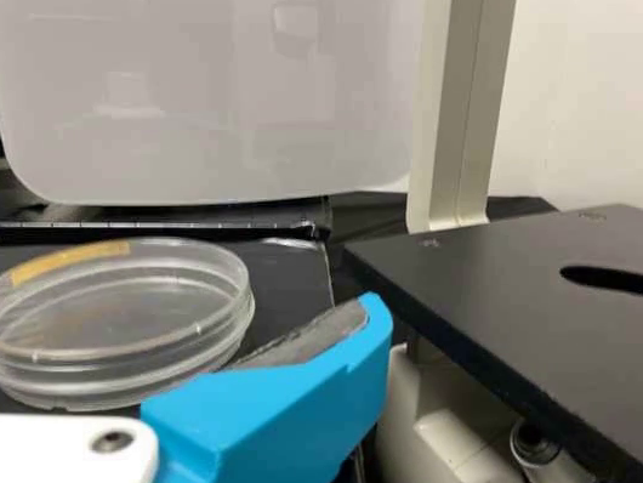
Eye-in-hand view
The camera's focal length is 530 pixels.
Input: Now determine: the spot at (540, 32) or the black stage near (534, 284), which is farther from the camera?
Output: spot at (540, 32)
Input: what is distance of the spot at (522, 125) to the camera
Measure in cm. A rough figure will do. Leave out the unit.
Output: 76
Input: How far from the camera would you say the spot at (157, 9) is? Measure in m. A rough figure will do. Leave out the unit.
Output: 0.33
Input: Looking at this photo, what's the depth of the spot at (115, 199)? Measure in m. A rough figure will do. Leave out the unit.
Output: 0.38
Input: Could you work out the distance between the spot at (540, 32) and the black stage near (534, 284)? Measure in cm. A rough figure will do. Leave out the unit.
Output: 61
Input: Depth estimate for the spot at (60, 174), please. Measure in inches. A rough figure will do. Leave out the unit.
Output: 14
